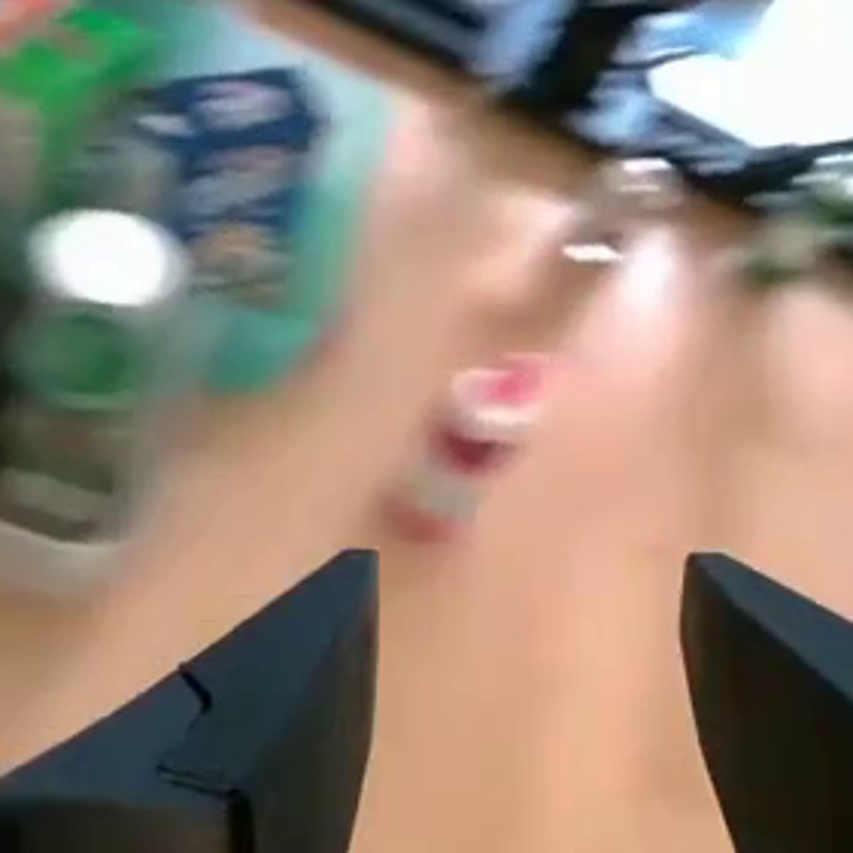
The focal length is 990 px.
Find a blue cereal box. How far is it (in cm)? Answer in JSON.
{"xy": [217, 141], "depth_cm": 38.5}
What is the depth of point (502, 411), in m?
0.394
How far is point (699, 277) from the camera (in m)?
0.652
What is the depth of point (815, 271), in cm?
70.3
